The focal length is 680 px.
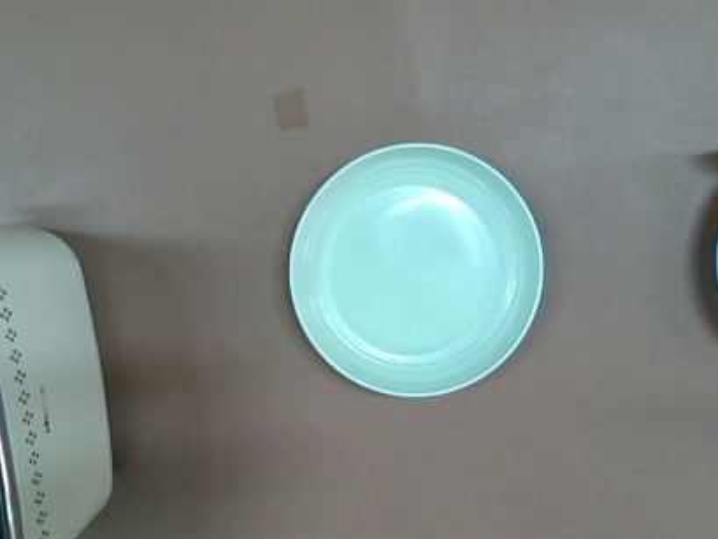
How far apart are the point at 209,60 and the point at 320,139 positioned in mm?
108

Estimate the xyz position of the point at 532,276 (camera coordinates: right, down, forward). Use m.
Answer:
(0.139, 0.006, 0.550)

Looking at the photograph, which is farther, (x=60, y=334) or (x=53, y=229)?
(x=53, y=229)

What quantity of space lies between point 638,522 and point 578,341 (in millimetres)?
170

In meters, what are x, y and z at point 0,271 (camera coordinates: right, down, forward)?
(-0.224, 0.001, 0.419)

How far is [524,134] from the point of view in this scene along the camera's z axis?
55.9cm

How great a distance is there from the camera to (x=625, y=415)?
57.4 cm

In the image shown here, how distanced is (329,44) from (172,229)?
0.636 feet

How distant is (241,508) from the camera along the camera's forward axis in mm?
572

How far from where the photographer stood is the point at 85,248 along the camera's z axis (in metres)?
0.56

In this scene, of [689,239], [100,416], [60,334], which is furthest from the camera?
[689,239]

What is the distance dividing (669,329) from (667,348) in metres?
0.02

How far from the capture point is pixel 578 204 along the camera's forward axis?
56.3cm

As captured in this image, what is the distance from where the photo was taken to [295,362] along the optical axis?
56.6 centimetres

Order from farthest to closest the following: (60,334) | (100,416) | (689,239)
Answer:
1. (689,239)
2. (100,416)
3. (60,334)

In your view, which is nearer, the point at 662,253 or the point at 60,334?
the point at 60,334

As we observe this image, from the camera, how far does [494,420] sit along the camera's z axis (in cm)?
57.2

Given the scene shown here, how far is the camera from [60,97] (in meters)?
0.55

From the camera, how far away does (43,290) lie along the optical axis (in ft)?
1.52

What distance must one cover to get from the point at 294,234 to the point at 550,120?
0.741 ft

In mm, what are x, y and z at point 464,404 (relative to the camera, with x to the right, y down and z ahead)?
(89, 115, 571)

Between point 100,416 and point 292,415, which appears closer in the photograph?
point 100,416

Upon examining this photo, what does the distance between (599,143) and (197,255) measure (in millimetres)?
339
